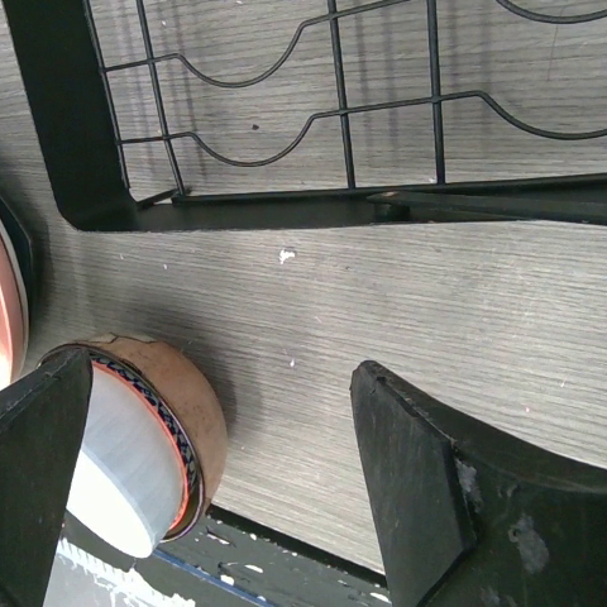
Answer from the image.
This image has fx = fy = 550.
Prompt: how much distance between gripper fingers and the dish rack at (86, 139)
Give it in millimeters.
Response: That's about 167 mm.

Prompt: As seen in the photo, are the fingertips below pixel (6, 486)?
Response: No.

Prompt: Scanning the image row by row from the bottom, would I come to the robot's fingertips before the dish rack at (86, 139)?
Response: Yes.

